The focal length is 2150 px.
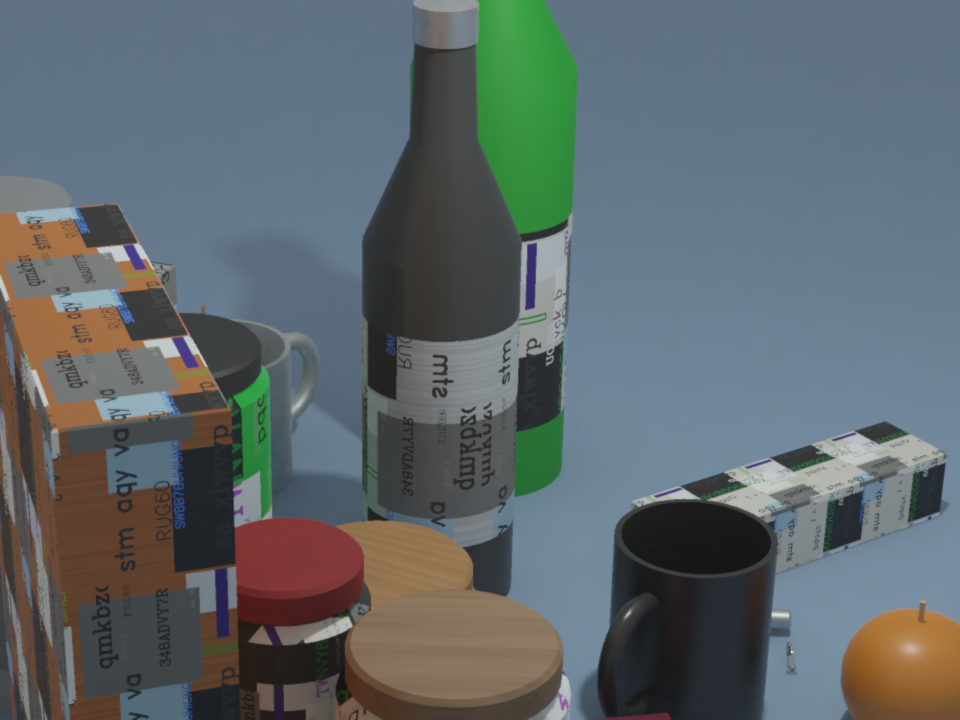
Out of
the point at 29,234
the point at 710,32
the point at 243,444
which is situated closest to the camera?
the point at 29,234

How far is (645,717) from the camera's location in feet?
3.044

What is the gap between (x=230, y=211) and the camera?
1583 millimetres

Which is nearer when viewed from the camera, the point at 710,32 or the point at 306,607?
the point at 306,607

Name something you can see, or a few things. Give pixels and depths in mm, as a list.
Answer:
- bottle [443, 316]: 997 mm

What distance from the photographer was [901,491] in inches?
45.14

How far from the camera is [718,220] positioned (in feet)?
5.211

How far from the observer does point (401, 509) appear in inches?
41.07

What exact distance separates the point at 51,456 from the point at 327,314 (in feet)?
2.555

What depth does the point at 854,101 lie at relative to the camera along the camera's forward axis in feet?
6.119

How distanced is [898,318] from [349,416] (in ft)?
1.283

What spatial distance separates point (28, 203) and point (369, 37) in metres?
0.857

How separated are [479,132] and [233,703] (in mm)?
471

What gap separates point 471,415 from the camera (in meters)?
1.021

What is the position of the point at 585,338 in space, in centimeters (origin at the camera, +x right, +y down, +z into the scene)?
(6.8, -1.4, 138.5)

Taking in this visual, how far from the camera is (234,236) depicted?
60.52 inches

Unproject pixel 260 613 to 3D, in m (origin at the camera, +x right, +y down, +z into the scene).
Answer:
(-0.081, 0.093, 0.790)

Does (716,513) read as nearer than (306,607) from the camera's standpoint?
No
